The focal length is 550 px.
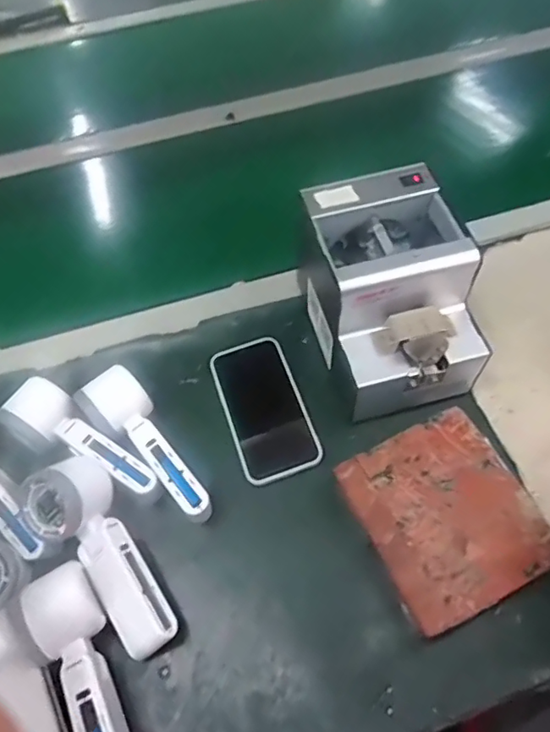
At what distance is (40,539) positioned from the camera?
44.4 centimetres

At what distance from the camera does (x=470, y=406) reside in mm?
530

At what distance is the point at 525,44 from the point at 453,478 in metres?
0.825

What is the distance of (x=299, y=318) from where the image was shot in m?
0.586

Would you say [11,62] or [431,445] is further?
[11,62]

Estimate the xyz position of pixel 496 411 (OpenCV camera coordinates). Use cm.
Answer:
(21.2, 4.3, 52.5)

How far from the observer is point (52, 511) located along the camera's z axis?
0.439 m

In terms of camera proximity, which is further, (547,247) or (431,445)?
(547,247)

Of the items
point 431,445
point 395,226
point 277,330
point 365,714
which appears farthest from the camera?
point 277,330

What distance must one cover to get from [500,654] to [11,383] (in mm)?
501

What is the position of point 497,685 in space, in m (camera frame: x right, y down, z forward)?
(0.165, 0.236, 0.417)

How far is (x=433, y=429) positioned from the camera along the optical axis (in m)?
0.478

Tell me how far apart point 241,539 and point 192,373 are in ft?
0.573

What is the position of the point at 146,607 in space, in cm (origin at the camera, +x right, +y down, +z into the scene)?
(-9.7, 18.2, 42.0)

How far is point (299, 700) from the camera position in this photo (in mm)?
415

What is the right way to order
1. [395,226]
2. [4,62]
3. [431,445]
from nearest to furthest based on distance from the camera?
[431,445]
[395,226]
[4,62]

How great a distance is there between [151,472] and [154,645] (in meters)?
0.131

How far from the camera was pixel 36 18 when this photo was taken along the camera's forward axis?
0.968 meters

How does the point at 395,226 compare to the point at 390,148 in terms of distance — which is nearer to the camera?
the point at 395,226

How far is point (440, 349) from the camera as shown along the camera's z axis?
46.3 centimetres

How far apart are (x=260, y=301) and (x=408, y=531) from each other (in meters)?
0.297

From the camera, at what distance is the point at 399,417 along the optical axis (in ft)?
1.737

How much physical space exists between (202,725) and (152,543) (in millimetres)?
137
